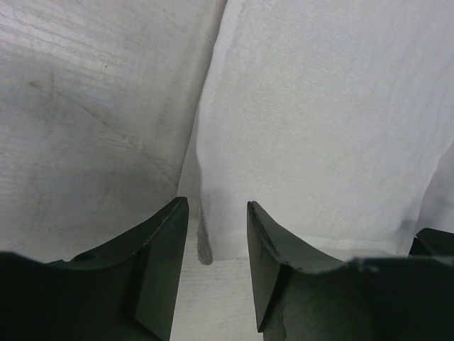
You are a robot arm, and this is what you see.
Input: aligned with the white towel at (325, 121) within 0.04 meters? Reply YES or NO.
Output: NO
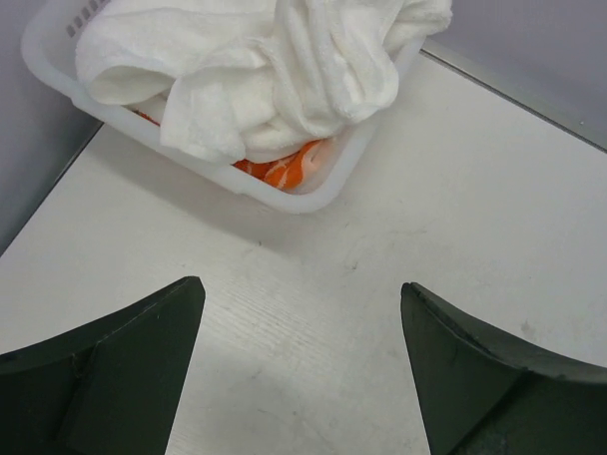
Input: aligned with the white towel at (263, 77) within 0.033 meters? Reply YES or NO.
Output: NO
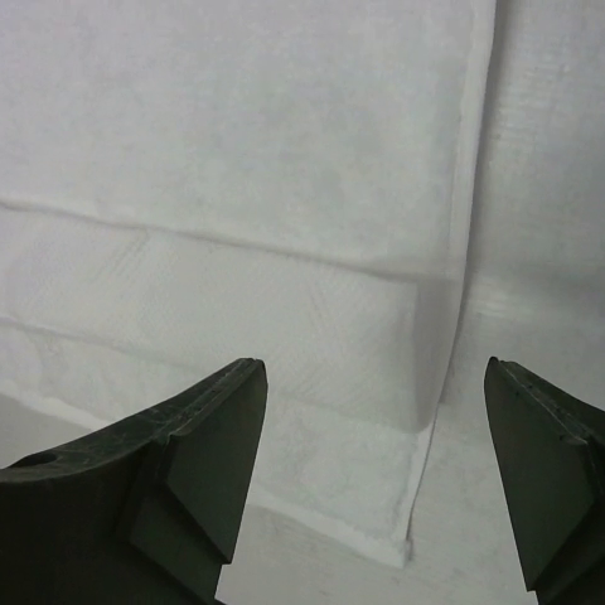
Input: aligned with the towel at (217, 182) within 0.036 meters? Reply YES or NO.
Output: NO
